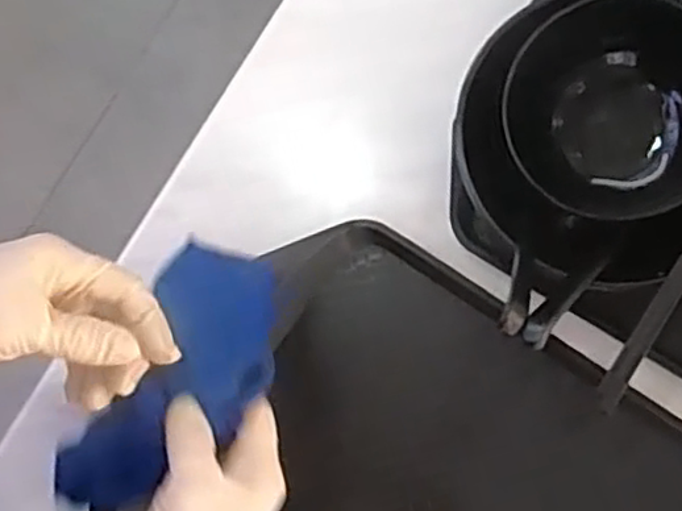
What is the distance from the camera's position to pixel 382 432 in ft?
1.763

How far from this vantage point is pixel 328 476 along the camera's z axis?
536 millimetres

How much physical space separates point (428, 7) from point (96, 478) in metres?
0.378

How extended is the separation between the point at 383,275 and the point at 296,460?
0.439 feet

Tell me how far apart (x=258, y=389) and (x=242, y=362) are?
17 millimetres

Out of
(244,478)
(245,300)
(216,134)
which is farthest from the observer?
(216,134)

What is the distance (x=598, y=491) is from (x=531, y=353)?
98mm

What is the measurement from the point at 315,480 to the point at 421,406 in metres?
0.084

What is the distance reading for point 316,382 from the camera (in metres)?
0.548

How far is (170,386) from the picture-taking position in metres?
0.450

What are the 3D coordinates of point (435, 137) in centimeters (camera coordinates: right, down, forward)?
(6.6, -8.1, 56.4)

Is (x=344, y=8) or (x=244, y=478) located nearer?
(x=244, y=478)

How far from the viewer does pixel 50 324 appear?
0.411m

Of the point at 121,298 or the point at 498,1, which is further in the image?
the point at 498,1

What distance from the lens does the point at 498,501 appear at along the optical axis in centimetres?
51.1

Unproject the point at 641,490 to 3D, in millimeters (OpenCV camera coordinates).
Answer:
(187, 147, 479)

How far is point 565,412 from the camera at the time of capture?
1.661 feet

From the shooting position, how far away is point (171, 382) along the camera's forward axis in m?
0.451

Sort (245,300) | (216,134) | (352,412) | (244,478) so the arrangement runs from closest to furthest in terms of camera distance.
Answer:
(244,478) → (245,300) → (352,412) → (216,134)

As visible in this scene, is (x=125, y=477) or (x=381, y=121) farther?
(x=381, y=121)

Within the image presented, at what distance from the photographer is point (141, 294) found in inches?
17.29

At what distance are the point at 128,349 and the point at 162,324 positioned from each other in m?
0.026

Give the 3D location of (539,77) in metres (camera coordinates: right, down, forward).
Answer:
(0.128, -0.116, 0.519)
